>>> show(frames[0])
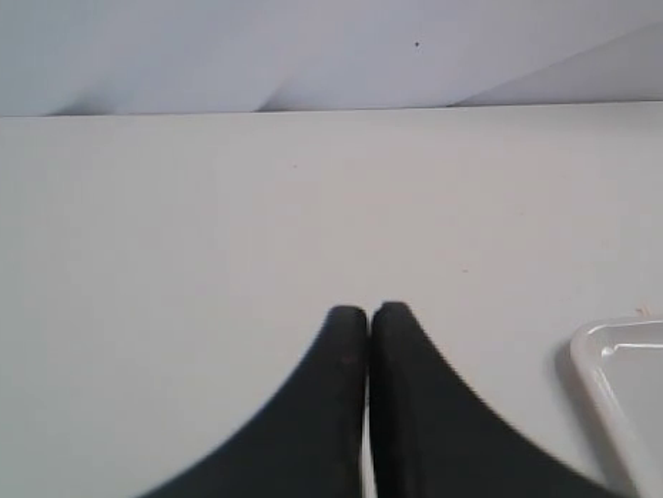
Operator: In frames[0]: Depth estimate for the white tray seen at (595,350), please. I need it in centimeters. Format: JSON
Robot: {"answer_cm": 39.4}
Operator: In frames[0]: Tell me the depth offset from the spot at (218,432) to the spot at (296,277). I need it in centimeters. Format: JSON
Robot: {"answer_cm": 10.2}
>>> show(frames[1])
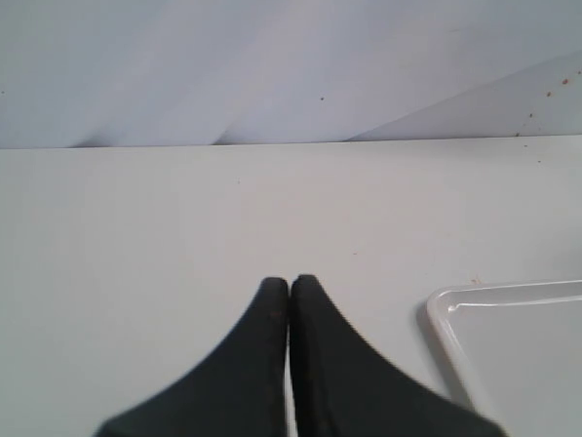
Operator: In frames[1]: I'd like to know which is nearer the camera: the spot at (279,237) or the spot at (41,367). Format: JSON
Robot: {"answer": "spot at (41,367)"}
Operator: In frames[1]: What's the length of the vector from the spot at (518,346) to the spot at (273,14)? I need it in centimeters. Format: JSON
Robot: {"answer_cm": 44.4}
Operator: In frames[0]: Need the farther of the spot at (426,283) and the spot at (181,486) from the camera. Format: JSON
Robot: {"answer": "spot at (426,283)"}
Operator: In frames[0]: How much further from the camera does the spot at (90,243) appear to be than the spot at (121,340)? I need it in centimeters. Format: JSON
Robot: {"answer_cm": 8.4}
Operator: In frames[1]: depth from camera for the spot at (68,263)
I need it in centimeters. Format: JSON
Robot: {"answer_cm": 46.0}
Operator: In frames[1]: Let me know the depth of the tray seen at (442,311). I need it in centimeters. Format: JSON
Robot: {"answer_cm": 39.6}
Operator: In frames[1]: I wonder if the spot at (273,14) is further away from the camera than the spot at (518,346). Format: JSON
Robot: {"answer": true}
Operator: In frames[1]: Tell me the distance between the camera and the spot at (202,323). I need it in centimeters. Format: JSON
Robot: {"answer_cm": 39.3}
